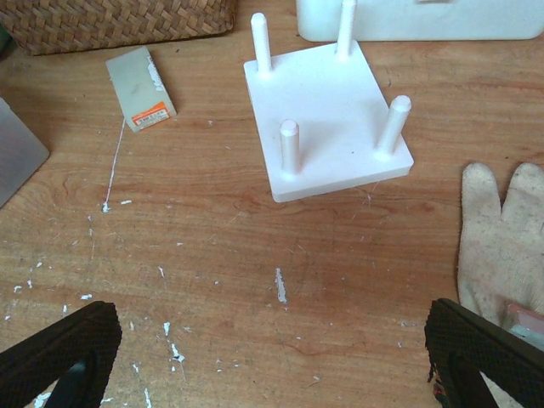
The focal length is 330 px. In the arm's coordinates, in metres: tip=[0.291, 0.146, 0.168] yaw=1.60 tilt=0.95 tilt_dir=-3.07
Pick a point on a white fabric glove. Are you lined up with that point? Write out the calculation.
White fabric glove: at (501, 248)
Going straight down, the gripper lands at: (290, 351)
Gap right in the image ≈ 0.159 m
Gap up in the image ≈ 0.067 m
Image right, in the arm's axes = (cos(yaw), sin(yaw)) = (cos(1.60), sin(1.60)) = (-0.029, 1.000)
Image up, in the arm's axes = (-sin(yaw), cos(yaw)) = (-1.000, -0.029)
Move = gap right × image right + gap up × image up = 0.159 × (-0.029, 1.000) + 0.067 × (-1.000, -0.029) = (-0.072, 0.157) m
Target = tip + move = (0.291, 0.146) + (-0.072, 0.157) = (0.219, 0.303) m
Length of the move = √((-0.072)² + 0.157²) = 0.173 m
Lined up (within 0.02 m)? 0.173 ≥ 0.02, so no
